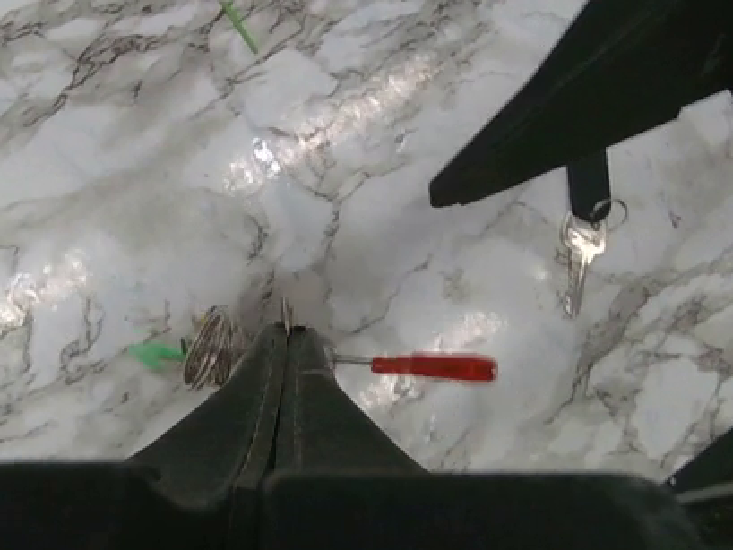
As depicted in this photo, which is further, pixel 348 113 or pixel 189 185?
pixel 348 113

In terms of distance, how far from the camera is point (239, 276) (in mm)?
303

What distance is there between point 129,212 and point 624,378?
0.251 metres

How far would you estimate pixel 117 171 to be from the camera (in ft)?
0.948

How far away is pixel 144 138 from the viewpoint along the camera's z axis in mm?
293

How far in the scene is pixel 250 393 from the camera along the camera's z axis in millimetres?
105

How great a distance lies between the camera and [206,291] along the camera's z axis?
298 mm

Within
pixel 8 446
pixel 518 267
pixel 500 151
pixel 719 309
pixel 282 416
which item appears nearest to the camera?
pixel 282 416

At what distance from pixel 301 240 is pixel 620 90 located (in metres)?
0.183

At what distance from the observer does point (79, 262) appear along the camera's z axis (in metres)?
0.283

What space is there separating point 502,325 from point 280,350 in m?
0.226

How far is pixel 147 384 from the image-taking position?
28.9cm

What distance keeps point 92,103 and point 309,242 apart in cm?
11.0

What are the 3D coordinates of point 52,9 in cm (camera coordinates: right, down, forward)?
(-13.2, -11.2, 28.4)

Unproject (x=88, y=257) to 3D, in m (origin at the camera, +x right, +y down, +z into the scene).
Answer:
(-0.115, -0.007, 0.284)

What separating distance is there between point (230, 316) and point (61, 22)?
0.144 metres

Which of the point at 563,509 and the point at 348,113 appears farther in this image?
the point at 348,113

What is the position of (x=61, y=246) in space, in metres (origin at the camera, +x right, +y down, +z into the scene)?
(-0.126, -0.012, 0.281)

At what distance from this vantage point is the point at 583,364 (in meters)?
0.353

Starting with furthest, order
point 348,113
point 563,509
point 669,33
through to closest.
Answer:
point 348,113
point 669,33
point 563,509

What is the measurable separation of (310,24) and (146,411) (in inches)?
7.36

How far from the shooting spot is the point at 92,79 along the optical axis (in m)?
0.288

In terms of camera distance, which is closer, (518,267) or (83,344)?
(83,344)
